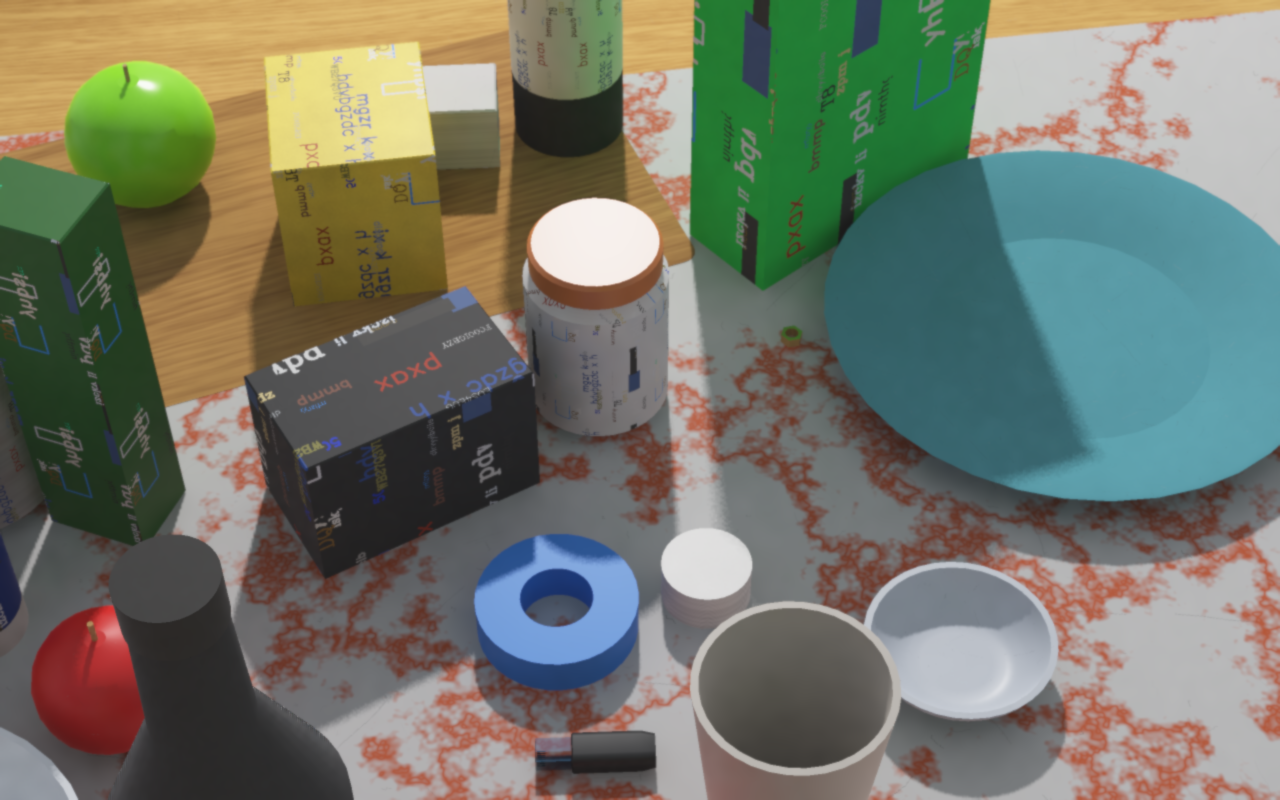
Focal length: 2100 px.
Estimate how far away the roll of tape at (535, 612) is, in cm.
90.2
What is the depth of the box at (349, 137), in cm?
105.0
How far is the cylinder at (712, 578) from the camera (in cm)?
92.0
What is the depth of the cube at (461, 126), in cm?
112.1
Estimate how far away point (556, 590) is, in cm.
93.3
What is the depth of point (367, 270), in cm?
104.9
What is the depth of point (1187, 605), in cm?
93.0
